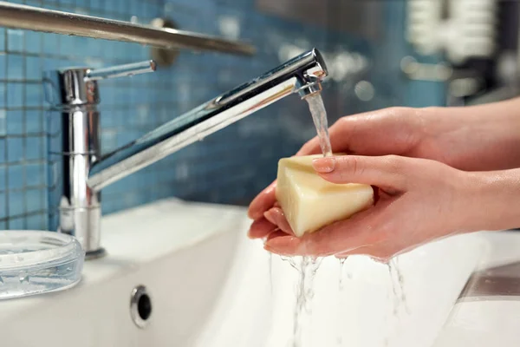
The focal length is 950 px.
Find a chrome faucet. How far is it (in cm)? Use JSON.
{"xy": [145, 150], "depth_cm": 71.1}
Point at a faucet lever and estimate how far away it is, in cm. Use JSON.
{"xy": [120, 70], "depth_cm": 70.5}
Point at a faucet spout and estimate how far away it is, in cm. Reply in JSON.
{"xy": [211, 118], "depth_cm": 68.6}
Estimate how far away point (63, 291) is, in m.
0.65
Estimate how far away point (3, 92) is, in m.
0.76
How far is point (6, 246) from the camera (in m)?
0.66
